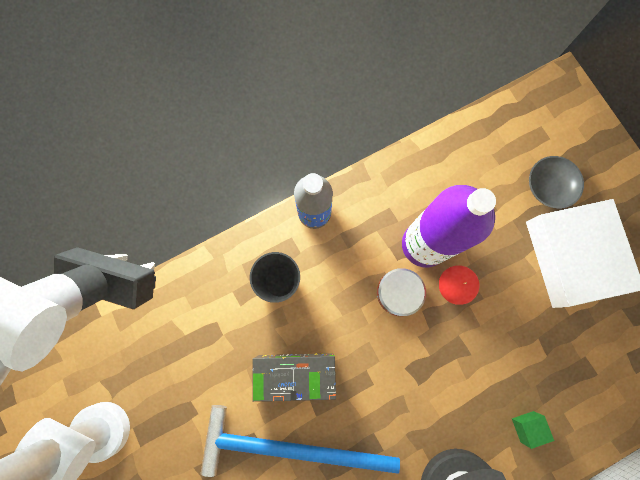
What's the depth to the cup at (274, 277)? A rough figure will do. Use a full sentence.
Along the camera's viewing axis, the cup at (274, 277) is 84cm out.
Which one is more distant from the lens: the spot at pixel (203, 263) or the box at (293, 377)? Use a full sentence.
Out of the spot at pixel (203, 263) and the box at (293, 377), the one further from the camera is the spot at pixel (203, 263).
how far past the spot at pixel (561, 221) is the spot at pixel (63, 162), depth-wise
A rough figure will do. Use a full sentence.
From the viewpoint, the spot at pixel (63, 162) is farther than the spot at pixel (561, 221) by approximately 104cm.
From the camera, how far is the bottle at (450, 225)? A rough figure will do. Use a full sentence.
Along the camera's viewing axis, the bottle at (450, 225) is 60cm out.
What depth does the camera see the spot at pixel (451, 32) at? A rough figure will do. Use a full sentence.
Seen from the camera, the spot at pixel (451, 32) lies at a depth of 195cm.
Say the depth of the spot at pixel (0, 262). A rough figure will do. Use a full sentence.
In this image, the depth of the spot at pixel (0, 262) is roughly 177cm.
What's the distance from my viewpoint to the spot at pixel (248, 37)? A rough figure will do. Use a full sentence.
From where the picture was taken, the spot at pixel (248, 37) is about 194cm away.
What's the distance from my viewpoint to the spot at pixel (507, 192)? A rough figure will do. Use a full sentence.
From the lens, the spot at pixel (507, 192) is about 87cm away.
